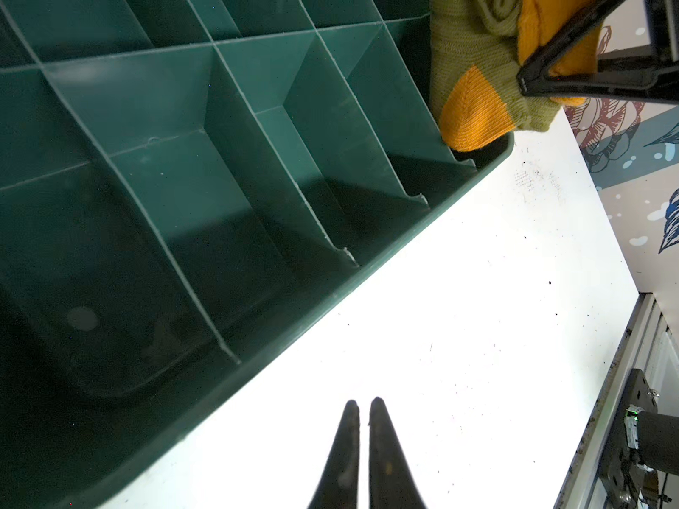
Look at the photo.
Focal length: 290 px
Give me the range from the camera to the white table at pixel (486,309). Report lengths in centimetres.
28.4 cm

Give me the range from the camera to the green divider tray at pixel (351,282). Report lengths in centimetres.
11.6 cm

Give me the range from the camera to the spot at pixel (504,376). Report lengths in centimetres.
27.7 cm

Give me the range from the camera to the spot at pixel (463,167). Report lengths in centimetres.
18.9 cm

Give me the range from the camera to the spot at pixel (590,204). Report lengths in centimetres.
46.3 cm

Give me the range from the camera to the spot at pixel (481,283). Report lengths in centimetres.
28.8 cm

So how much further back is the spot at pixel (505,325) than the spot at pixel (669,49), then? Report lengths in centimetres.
18.0 cm

